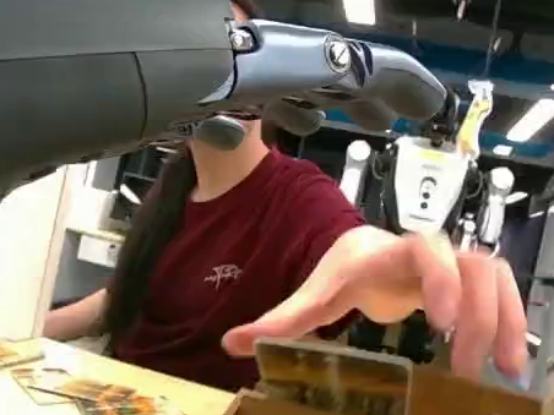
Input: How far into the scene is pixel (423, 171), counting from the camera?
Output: Depth: 190 cm.
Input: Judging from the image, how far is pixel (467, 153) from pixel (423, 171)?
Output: Roughly 18 cm.
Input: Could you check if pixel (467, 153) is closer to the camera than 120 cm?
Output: Nope
